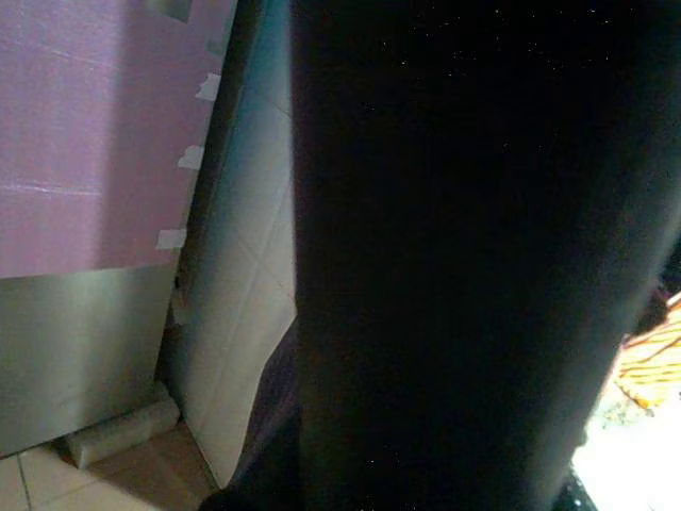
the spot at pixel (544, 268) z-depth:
65 millimeters
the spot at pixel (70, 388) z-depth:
701 millimeters
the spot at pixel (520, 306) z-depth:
67 millimeters
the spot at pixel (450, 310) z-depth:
68 millimeters
